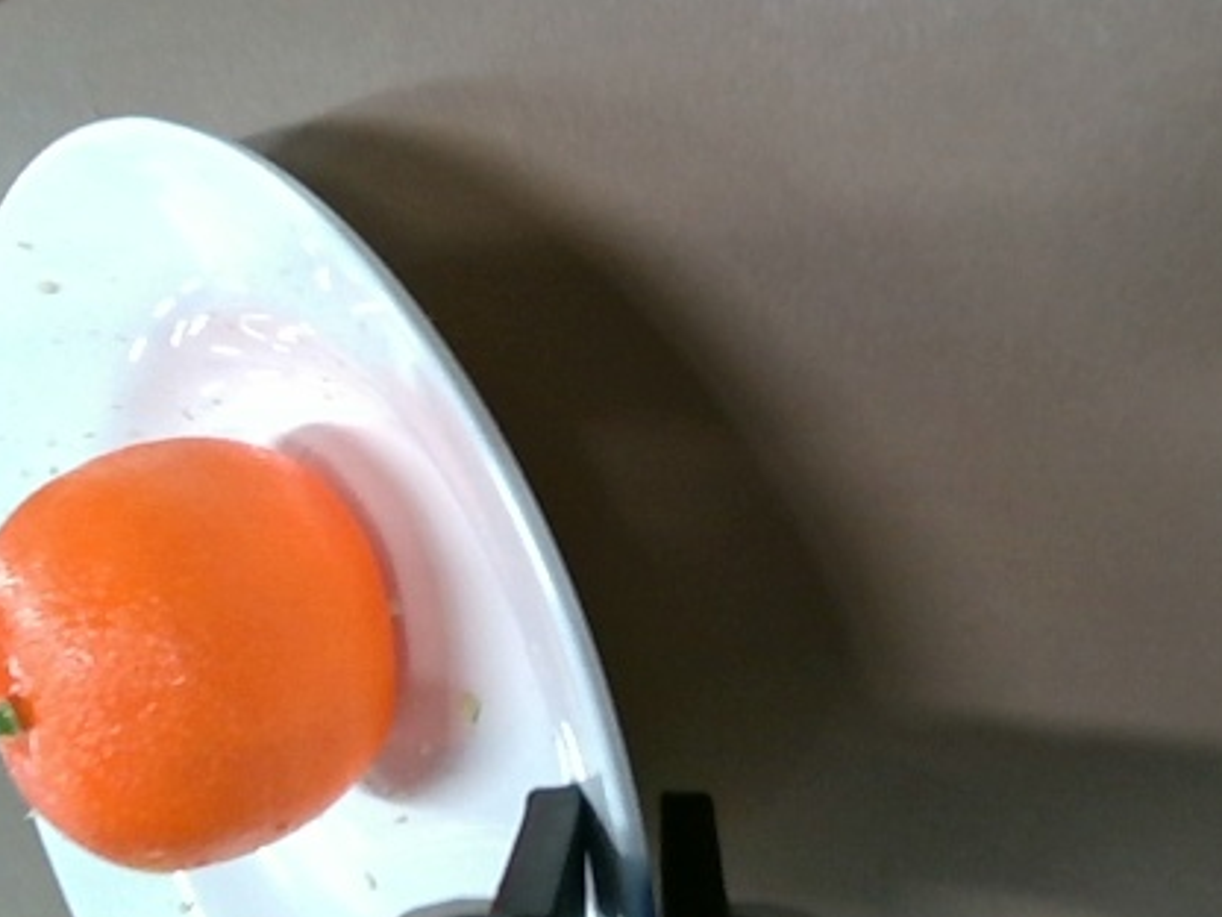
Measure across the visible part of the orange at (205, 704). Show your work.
True size ≈ 6.8 cm
Edges: (125, 448), (251, 848)
Size in pixels = √((251 − 125)² + (848 − 448)²) = 419 px
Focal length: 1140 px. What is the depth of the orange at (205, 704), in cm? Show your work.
Depth = focal length × true size ÷ size in pixels = 1140 × 6.8 ÷ 419 = 18.5 cm
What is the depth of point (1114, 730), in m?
0.15
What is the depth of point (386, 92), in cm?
18.6
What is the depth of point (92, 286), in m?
0.20
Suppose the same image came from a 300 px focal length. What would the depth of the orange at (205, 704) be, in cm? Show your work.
Depth = focal length × true size ÷ size in pixels = 300 × 6.8 ÷ 419 = 4.9 cm
